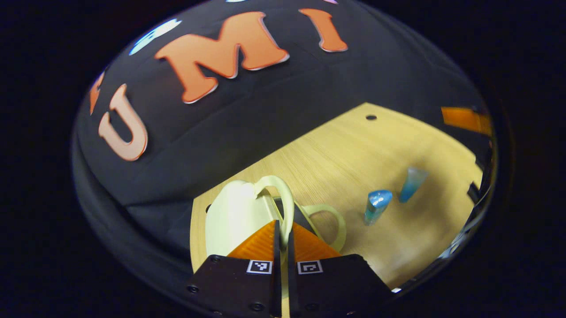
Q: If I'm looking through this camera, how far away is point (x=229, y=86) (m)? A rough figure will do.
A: 0.30 m.
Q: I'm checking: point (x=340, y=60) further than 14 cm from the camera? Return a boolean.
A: True
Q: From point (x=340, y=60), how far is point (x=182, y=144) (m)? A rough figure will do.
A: Somewhere around 0.62 m.
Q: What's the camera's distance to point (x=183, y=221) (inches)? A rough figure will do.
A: 20 in from the camera.
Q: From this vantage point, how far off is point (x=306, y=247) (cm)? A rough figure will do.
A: The depth is 9 cm.
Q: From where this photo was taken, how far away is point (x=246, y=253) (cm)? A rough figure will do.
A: The camera is 8 cm from point (x=246, y=253).
